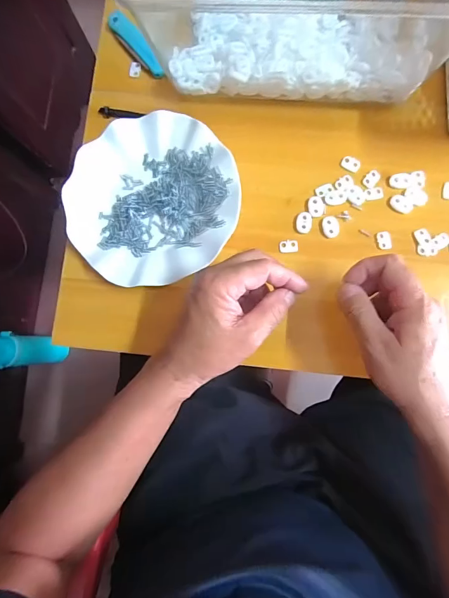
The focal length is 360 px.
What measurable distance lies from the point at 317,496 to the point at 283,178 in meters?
0.350

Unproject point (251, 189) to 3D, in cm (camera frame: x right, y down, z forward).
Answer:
(3.0, -12.1, 39.7)

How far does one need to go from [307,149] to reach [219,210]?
0.124 metres

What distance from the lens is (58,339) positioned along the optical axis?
38.1cm

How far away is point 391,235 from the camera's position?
1.234ft

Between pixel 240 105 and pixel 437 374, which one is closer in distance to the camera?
pixel 437 374

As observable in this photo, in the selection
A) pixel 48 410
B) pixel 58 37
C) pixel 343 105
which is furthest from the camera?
pixel 48 410

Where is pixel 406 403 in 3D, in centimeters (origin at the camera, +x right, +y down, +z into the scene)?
(13.9, 8.0, 27.5)

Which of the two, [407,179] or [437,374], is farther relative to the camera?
[407,179]

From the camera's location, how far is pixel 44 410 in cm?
88.0

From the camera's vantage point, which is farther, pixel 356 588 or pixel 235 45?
pixel 235 45

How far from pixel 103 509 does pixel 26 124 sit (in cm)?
73.6

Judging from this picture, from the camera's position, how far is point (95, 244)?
38.4cm

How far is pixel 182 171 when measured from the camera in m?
0.393

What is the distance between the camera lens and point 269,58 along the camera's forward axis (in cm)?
37.4

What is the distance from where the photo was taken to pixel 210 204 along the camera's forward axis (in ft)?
1.244

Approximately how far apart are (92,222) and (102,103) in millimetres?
148

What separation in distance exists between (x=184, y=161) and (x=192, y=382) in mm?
241

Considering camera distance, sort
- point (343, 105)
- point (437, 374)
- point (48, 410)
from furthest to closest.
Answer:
point (48, 410)
point (343, 105)
point (437, 374)

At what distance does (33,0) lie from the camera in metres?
0.689

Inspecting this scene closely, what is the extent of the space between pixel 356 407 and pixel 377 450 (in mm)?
55

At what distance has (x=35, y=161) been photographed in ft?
2.525

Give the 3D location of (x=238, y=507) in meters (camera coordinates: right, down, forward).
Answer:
(0.015, 0.217, 0.376)
